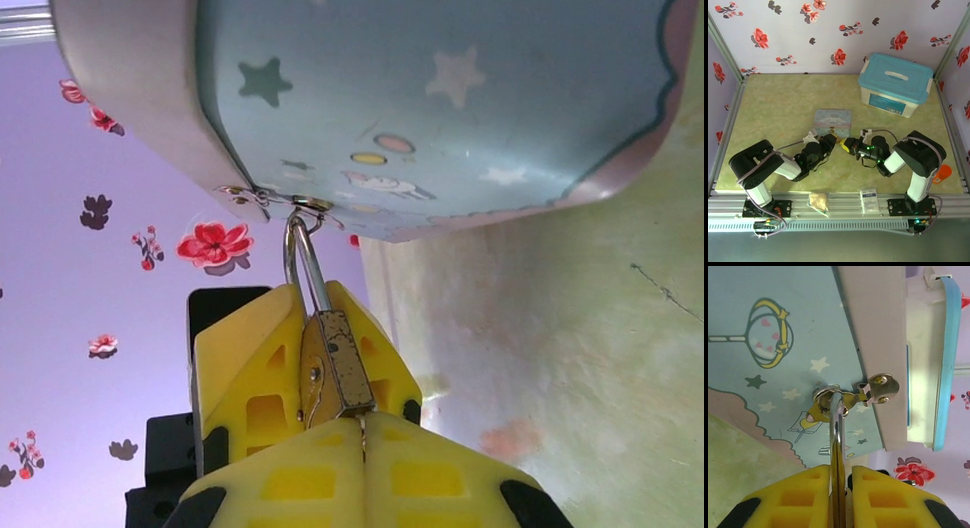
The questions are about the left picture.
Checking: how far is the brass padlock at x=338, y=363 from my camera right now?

about 0.096 meters

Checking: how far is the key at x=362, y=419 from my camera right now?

about 0.086 meters

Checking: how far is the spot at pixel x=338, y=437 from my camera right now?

about 0.079 meters

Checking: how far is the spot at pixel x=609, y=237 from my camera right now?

about 0.129 meters

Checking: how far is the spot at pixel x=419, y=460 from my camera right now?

about 0.071 meters

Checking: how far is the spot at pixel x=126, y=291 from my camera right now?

about 0.694 meters

